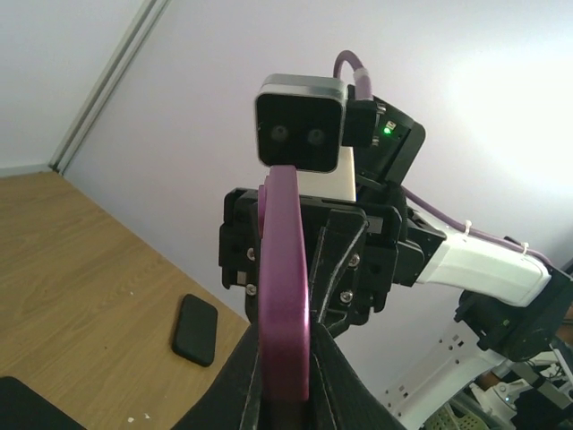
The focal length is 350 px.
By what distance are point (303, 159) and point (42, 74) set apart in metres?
0.625

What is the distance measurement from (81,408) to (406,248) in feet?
1.315

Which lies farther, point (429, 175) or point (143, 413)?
point (429, 175)

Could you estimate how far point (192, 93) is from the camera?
0.735 meters

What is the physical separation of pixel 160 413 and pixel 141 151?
53.3cm

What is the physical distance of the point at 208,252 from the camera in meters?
0.806

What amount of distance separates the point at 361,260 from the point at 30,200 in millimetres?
653

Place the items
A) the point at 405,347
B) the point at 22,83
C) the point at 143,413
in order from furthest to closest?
the point at 405,347 → the point at 22,83 → the point at 143,413

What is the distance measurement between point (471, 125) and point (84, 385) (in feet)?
2.533

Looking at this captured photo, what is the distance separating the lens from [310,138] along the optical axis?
176 mm

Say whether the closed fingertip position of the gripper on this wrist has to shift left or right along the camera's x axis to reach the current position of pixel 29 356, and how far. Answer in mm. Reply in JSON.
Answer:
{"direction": "left", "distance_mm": 300}

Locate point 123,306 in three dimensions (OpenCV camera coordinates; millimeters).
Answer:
(-261, 142, 562)

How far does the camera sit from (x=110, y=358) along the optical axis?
1.552 feet

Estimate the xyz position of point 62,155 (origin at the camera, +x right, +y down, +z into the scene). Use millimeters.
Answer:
(-495, -141, 773)

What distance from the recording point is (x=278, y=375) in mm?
62

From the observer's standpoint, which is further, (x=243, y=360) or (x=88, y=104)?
(x=88, y=104)

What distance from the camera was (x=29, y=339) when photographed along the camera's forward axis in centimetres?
42.2

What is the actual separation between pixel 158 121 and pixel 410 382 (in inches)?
26.78

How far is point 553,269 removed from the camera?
0.388 metres

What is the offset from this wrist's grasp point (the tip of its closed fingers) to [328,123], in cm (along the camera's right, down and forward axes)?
(2.0, -8.0, 7.5)

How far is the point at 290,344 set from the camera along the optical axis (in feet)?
0.200

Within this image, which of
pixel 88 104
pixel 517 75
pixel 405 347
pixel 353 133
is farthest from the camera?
pixel 405 347

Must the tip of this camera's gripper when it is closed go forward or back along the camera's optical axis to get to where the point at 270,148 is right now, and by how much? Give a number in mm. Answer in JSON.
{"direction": "forward", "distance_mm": 89}

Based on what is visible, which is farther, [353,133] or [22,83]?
[22,83]

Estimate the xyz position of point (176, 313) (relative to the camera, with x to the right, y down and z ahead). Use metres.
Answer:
(-0.197, 0.173, 0.637)

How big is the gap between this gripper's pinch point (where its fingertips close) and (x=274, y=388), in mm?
33

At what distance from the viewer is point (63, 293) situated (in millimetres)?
506
